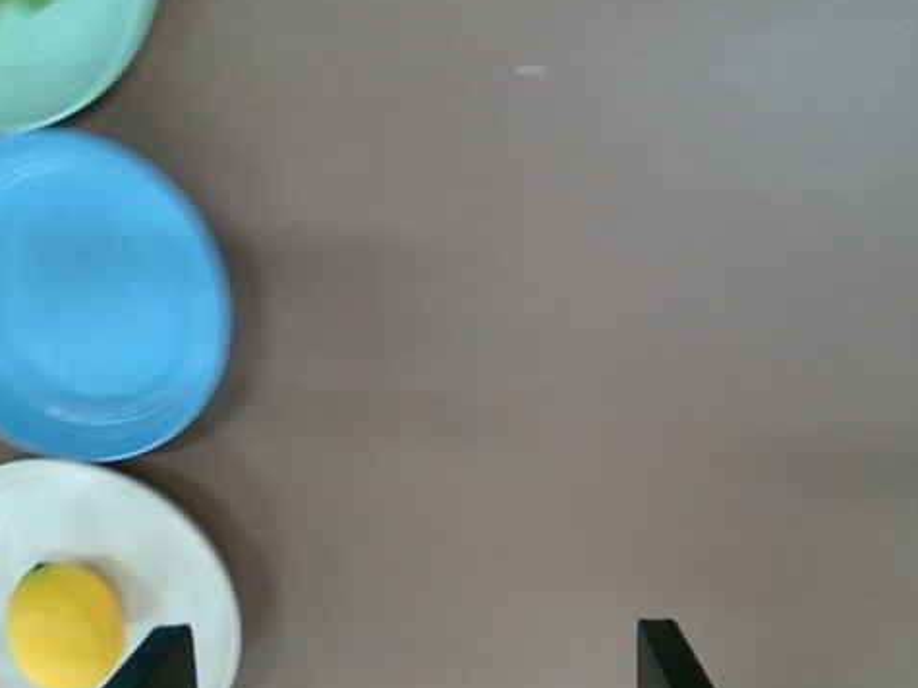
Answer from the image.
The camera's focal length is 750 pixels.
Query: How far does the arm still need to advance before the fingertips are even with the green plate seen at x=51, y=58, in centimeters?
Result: 28.5 centimeters from the fingertips.
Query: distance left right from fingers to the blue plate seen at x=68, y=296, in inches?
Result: Close to 9.1 inches to the left.
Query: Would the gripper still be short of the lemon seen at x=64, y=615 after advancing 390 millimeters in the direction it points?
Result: no
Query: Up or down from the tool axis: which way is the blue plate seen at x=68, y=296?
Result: It's up in the gripper's frame.
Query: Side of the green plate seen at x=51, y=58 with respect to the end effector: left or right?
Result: Left, judging by the image.
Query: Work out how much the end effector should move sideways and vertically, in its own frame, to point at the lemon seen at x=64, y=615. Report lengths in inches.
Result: You'd move 9.2 inches to the left and 5.1 inches down.
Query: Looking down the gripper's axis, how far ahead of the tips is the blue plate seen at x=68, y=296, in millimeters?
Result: 306 millimeters ahead.
